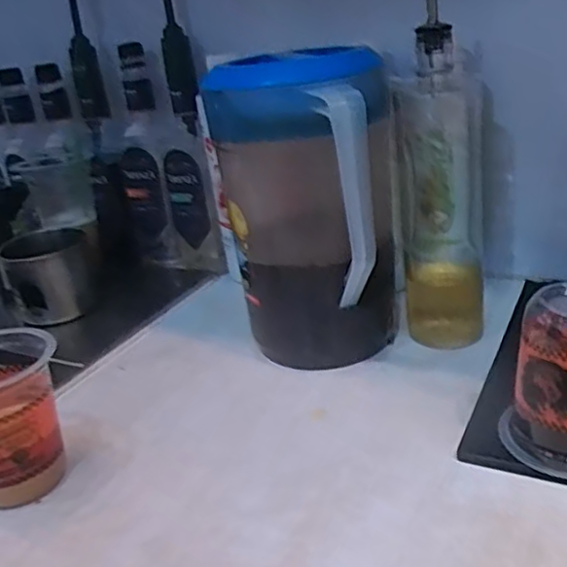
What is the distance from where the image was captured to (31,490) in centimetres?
45.8

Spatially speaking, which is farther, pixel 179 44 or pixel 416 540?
pixel 179 44

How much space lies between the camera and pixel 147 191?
0.826 m

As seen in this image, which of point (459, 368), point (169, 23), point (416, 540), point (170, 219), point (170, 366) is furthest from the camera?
point (170, 219)

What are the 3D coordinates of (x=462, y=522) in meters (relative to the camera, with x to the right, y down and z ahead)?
(0.109, 0.145, 0.384)

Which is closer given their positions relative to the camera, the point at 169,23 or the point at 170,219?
the point at 169,23

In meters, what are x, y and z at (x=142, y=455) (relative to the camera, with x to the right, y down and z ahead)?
(-0.107, 0.131, 0.490)

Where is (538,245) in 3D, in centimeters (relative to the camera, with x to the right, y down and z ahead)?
(26.9, -4.0, 65.3)

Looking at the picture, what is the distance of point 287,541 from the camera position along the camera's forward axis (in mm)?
385

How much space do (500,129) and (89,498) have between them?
0.499 metres

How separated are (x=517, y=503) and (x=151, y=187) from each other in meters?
0.585

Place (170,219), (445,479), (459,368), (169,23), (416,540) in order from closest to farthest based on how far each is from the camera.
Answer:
(416,540) → (445,479) → (459,368) → (169,23) → (170,219)

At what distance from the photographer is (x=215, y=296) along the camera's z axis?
0.746 meters

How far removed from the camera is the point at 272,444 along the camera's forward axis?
1.551 ft

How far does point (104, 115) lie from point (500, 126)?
504 millimetres

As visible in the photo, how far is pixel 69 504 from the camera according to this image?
457mm

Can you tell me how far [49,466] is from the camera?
1.506ft

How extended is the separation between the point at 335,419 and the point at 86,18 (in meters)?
0.608

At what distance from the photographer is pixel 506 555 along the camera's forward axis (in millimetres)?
360

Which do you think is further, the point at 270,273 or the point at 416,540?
the point at 270,273

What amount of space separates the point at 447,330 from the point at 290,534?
27.7 centimetres

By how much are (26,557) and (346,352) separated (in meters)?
0.294

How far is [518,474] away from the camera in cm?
41.5
